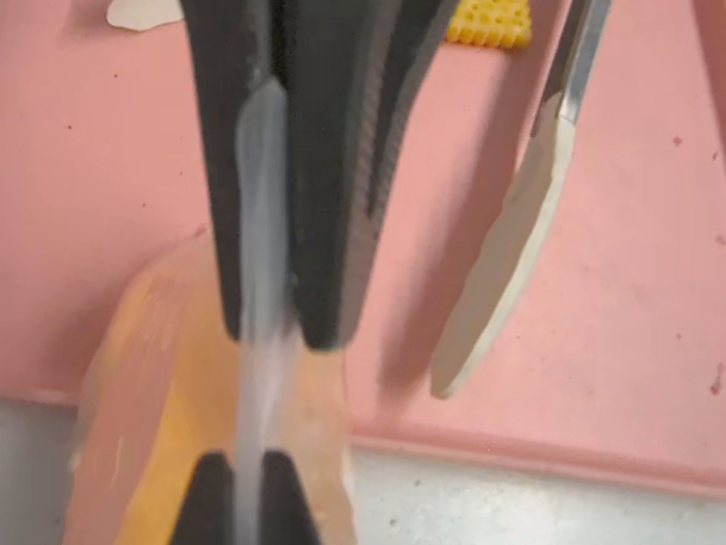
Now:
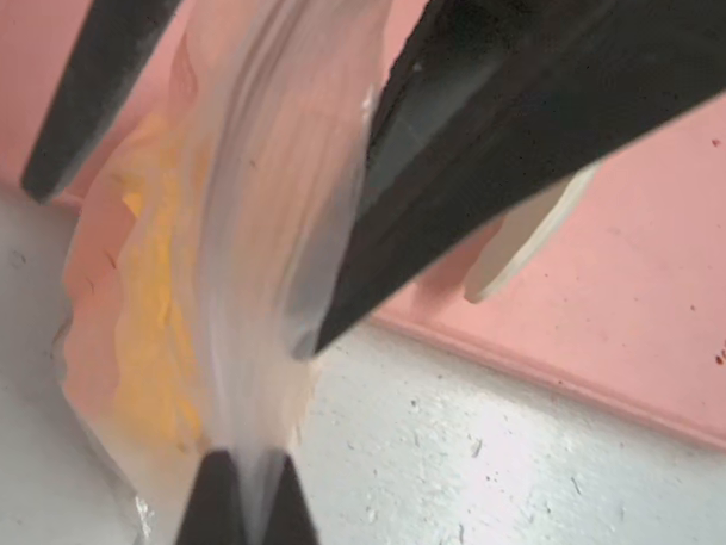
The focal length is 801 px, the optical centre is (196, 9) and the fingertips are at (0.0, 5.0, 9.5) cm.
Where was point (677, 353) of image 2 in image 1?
[670, 393]
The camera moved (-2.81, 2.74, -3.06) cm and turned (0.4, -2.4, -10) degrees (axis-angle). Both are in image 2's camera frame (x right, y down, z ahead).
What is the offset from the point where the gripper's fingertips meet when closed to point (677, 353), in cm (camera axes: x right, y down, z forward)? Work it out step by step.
In image 1: (670, 393)
Lens distortion: small
With the camera's turn undone = (670, 393) rotated by (-0.4, 2.4, 10) degrees = (641, 491)
Disparity in y = 491 - 353 = 138 px
Pixels from centre = 491 - 9 = 482 px
Depth = (focal length × move down - pixels from centre × move ahead) / disparity = (801 × 2.74 - 482 × (-3.06)) / 138 = (2194.74 - (-1474.92)) / 138 = 3669.66 / 138 = 26.6 cm
Right of the camera ≈ 15.9 cm
Down from the camera ≈ 10.6 cm
Offset = (right, down, depth) - fingertips = (15.9, 10.6, 26.6) - (0.0, 5.0, 9.5) = (15.9, 5.6, 17.1) cm
Between the fingers? no
